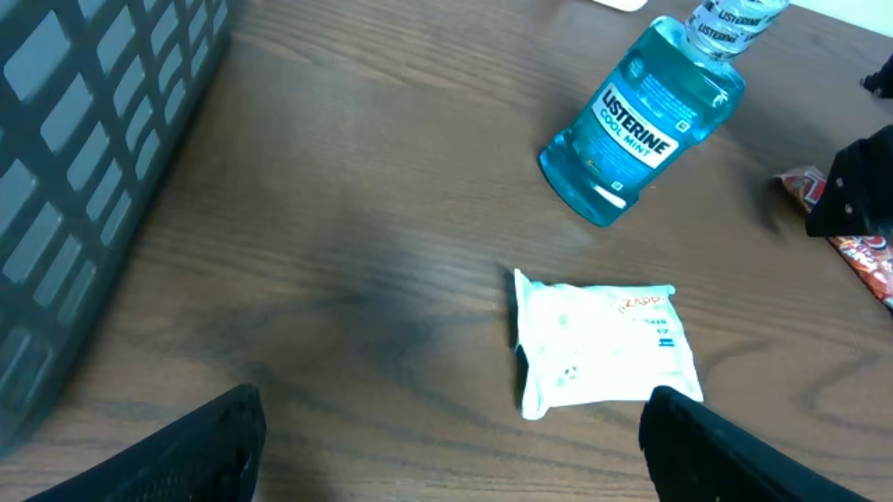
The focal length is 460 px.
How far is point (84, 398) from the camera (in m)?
0.209
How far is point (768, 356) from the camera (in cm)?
33.3
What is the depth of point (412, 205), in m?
0.307
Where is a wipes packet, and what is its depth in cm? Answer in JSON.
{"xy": [607, 347], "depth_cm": 27.0}
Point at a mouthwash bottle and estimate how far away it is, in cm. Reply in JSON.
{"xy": [645, 120], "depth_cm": 26.4}
